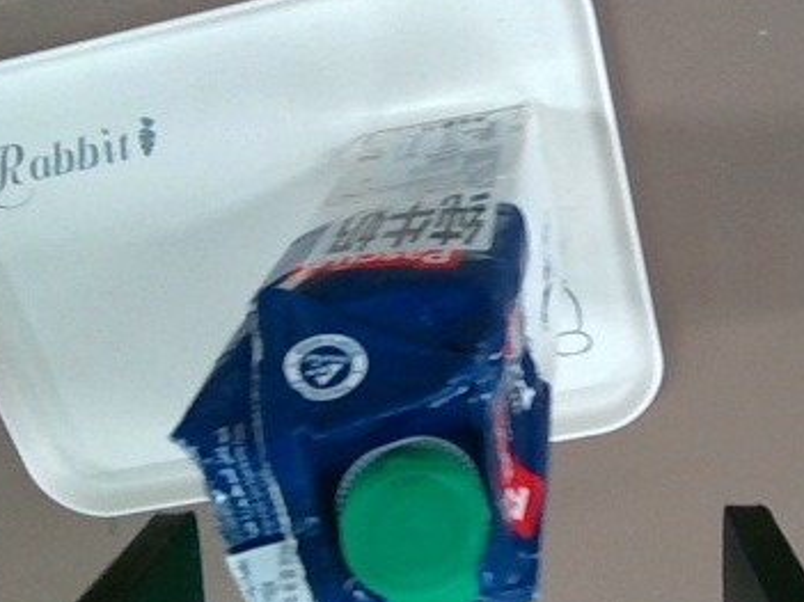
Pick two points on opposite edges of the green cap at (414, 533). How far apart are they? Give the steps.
True size ~ 3.1 cm
Opposite edges: (342, 551), (488, 515)
Size in the image = sqrt((488 - 342)**2 + (551 - 515)**2) = 150 px
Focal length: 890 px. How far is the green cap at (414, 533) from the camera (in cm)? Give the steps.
Depth = focal length * true size / size in the image = 890 * 3.1 / 150 = 18.4 cm
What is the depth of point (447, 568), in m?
0.186
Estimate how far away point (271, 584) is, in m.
0.190
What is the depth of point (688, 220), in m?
0.379
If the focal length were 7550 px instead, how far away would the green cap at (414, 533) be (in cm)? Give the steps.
Depth = focal length * true size / size in the image = 7550 * 3.1 / 150 = 156.0 cm
